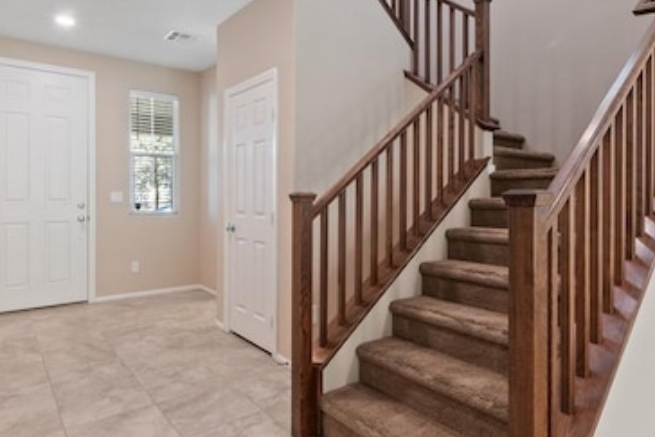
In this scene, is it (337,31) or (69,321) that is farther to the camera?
(69,321)

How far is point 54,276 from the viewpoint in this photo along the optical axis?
4759 mm

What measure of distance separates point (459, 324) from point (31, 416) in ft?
7.50

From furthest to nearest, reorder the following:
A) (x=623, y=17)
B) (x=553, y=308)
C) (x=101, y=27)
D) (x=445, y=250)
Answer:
(x=101, y=27) → (x=623, y=17) → (x=445, y=250) → (x=553, y=308)

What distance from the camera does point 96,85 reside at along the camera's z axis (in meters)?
4.94

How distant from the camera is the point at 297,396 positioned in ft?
7.46

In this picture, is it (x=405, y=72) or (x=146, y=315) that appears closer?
(x=405, y=72)

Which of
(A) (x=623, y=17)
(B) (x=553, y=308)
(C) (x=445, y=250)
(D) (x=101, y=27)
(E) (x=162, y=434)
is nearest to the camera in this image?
(B) (x=553, y=308)

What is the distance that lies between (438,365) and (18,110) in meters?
4.53

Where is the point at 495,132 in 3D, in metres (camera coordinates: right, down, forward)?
(1.34, -0.69, 3.75)

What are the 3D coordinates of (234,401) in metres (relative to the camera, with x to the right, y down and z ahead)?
(-0.53, 1.04, 2.71)

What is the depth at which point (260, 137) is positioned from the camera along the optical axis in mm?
3594

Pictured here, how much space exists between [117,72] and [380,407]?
15.0 ft

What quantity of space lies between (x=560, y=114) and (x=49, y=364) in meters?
4.38

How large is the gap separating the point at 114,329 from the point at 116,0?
2.73m

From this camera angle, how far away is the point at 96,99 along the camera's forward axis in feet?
16.2

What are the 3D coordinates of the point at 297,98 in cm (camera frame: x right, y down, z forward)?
(-21, -82, 316)

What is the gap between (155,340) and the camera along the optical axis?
12.4 ft

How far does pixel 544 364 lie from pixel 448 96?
6.97 feet

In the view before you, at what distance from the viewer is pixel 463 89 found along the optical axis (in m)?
3.25

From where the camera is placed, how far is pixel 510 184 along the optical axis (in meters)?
3.25

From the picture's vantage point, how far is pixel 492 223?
3060mm

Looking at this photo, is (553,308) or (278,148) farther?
(278,148)
